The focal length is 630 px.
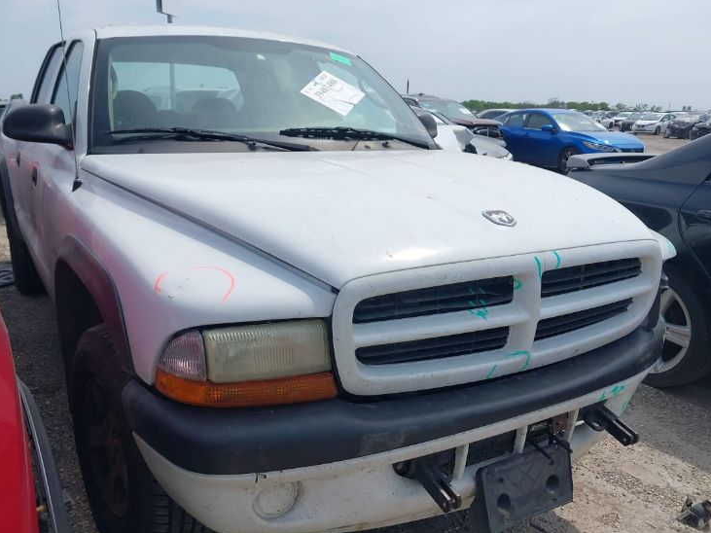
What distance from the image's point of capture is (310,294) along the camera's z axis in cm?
153

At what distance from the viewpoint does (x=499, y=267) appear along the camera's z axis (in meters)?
1.69

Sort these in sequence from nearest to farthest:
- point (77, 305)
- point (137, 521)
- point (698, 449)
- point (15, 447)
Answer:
point (15, 447)
point (137, 521)
point (77, 305)
point (698, 449)

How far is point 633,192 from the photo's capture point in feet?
12.3

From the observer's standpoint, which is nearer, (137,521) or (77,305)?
(137,521)

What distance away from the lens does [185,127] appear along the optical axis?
2604 mm

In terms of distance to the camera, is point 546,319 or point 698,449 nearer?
point 546,319

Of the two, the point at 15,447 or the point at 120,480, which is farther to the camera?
the point at 120,480

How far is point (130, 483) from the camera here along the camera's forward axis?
5.88 feet

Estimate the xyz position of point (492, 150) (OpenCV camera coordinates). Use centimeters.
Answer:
(196, -166, 899)

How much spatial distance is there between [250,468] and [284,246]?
0.56 m

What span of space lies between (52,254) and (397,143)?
66.6 inches

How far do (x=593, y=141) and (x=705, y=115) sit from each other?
23782 mm

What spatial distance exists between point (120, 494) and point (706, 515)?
2.24m

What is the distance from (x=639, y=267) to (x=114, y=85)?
220 cm

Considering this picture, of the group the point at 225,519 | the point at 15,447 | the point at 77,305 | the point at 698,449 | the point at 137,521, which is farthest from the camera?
the point at 698,449

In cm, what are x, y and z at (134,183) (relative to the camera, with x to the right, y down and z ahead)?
(-74, -28, 209)

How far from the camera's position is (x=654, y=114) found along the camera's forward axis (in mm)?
39397

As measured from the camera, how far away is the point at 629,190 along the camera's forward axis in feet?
12.4

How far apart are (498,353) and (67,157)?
6.54ft

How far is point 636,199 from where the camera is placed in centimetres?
368

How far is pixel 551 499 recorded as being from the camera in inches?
75.9

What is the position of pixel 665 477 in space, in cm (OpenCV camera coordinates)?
(138, 94, 280)
